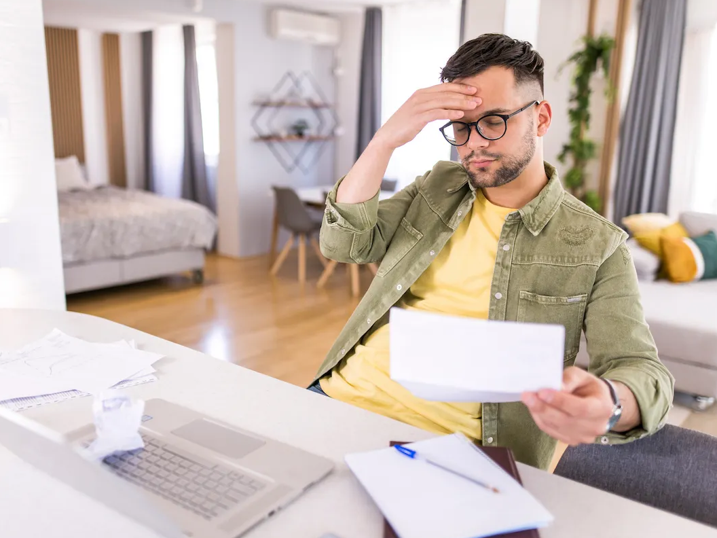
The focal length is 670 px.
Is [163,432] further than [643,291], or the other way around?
[643,291]

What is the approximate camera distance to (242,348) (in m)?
3.84

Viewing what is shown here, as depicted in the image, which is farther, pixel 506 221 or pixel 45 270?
pixel 45 270

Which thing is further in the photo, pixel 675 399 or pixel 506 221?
pixel 675 399

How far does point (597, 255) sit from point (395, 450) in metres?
0.61

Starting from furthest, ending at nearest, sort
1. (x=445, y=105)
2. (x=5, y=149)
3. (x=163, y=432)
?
(x=5, y=149)
(x=445, y=105)
(x=163, y=432)

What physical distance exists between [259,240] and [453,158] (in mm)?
2114

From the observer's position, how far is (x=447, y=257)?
152 centimetres

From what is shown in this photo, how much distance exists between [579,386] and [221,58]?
5.76 m

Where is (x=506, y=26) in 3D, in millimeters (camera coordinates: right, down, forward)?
(831, -1368, 3855)

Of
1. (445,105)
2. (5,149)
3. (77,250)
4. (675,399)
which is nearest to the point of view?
(445,105)

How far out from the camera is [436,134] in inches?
241

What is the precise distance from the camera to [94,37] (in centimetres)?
706

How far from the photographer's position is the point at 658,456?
1.12 metres

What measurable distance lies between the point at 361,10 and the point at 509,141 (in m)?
5.61

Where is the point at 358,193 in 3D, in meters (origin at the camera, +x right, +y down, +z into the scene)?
(0.00, -0.16, 1.42)

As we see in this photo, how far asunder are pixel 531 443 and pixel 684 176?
14.7 feet

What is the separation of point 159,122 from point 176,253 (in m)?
2.44

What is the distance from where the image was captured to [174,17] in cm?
566

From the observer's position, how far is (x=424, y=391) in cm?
90

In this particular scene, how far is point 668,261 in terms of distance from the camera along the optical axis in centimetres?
395

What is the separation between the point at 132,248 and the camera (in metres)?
4.88

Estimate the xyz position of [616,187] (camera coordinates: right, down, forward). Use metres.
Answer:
(2.04, -0.65, 5.42)
